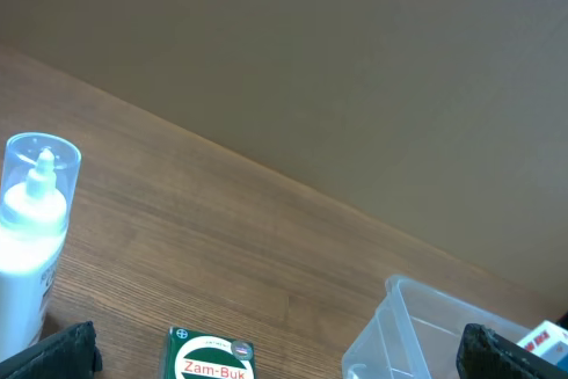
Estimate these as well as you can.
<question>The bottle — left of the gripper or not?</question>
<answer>yes</answer>
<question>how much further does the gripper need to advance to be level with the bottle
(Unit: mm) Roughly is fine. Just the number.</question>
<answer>68</answer>
